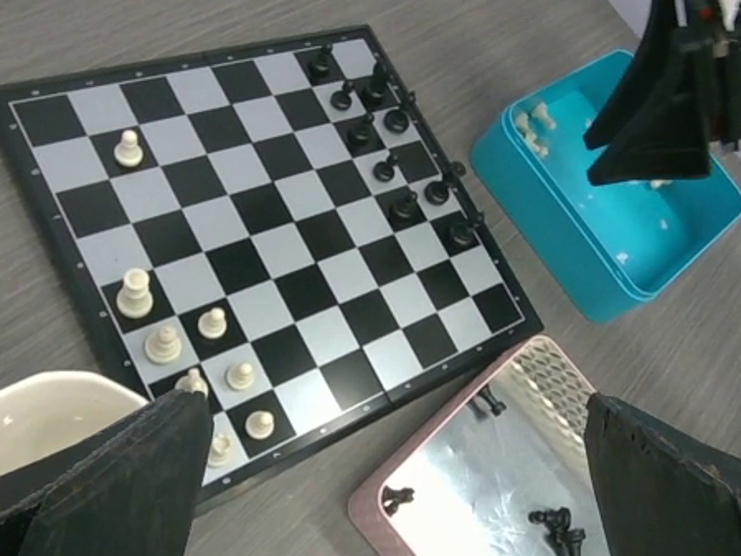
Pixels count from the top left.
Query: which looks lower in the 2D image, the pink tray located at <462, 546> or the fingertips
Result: The pink tray located at <462, 546> is lower in the 2D image.
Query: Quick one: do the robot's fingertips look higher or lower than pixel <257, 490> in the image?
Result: In the image, the robot's fingertips appear higher than pixel <257, 490>.
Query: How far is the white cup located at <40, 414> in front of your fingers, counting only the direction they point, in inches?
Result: Estimated 2.4 inches.
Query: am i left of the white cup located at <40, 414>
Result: no
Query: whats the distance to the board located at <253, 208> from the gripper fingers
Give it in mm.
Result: The fingertips are 304 millimetres from the board located at <253, 208>.
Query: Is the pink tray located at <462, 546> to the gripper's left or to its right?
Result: Right, judging by the image.
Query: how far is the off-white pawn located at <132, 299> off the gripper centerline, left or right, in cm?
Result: Around 14.8 centimetres left.
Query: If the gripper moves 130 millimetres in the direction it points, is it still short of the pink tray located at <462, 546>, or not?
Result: no
